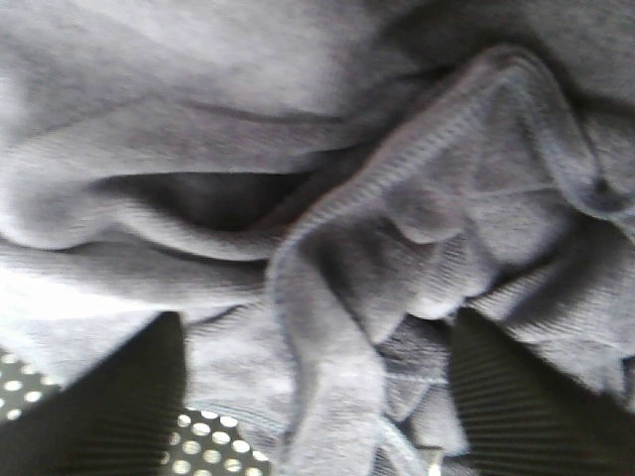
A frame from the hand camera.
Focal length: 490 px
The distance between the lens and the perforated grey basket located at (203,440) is 223 mm.
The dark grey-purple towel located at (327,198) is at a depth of 112 mm.
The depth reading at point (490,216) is 150 mm.
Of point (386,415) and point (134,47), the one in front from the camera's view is point (134,47).
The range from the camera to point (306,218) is 111 mm.
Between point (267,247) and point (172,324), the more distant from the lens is point (267,247).
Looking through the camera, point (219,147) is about 132 mm away.
